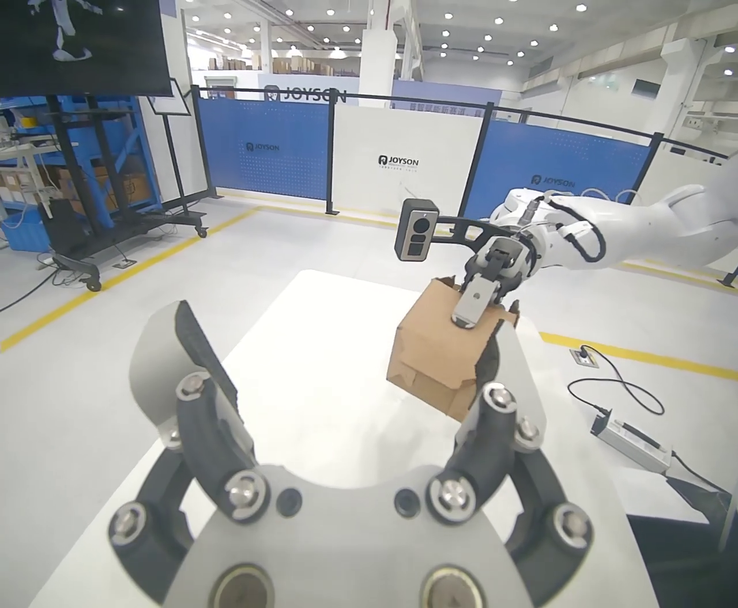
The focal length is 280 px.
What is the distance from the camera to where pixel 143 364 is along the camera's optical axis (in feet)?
0.261

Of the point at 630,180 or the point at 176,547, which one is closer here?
the point at 176,547

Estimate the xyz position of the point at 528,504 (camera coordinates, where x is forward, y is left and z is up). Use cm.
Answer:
(6.9, -4.6, -5.1)

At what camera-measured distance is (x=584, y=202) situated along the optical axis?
30.0 centimetres

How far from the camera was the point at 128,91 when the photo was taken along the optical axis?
5.451ft

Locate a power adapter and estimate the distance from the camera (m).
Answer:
(631, 441), 0.975 m

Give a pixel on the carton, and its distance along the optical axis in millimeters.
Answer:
(432, 357), 218 millimeters

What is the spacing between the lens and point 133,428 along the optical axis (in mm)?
937

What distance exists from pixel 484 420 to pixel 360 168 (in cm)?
317.1

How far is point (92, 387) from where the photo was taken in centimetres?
105.6

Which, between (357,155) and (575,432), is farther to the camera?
(357,155)

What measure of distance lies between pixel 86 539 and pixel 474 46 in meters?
7.263

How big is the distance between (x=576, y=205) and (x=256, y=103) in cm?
339.1

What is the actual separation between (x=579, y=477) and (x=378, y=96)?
3.122m

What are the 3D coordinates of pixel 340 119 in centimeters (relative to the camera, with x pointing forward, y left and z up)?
(264.7, 12.2, 186.1)

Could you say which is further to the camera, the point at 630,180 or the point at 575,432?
the point at 630,180

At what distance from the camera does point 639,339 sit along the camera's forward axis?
1.628 metres

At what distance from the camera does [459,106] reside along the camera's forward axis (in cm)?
247.6

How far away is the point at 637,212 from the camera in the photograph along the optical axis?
11.93 inches
